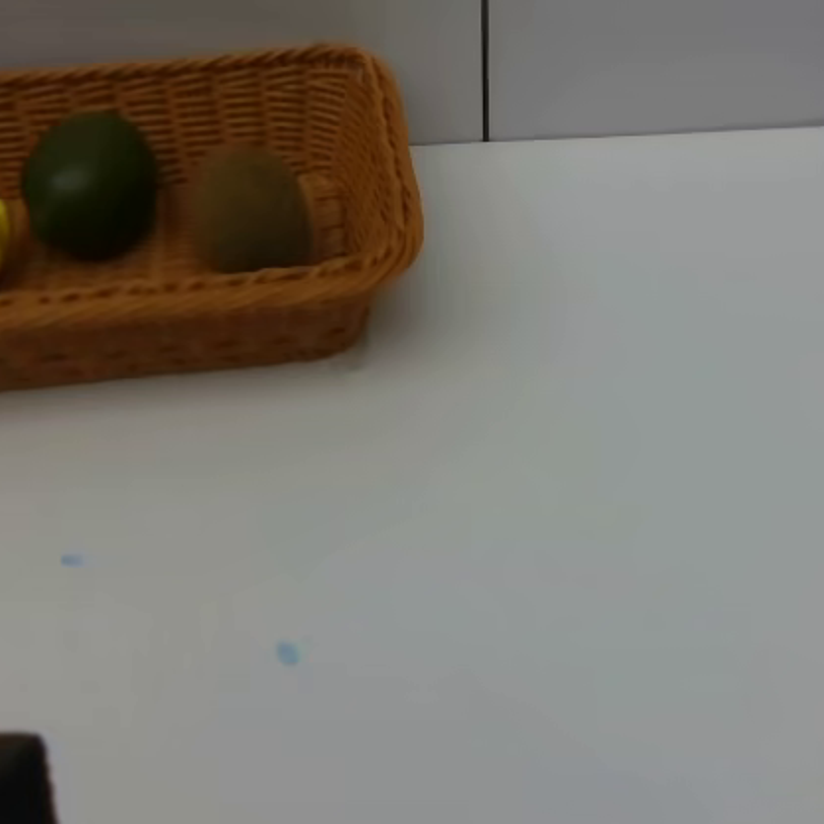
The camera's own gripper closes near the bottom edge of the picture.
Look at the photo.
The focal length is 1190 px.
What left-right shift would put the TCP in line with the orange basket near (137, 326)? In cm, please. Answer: left by 14.5 centimetres
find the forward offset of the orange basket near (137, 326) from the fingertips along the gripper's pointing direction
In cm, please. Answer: 39.5 centimetres
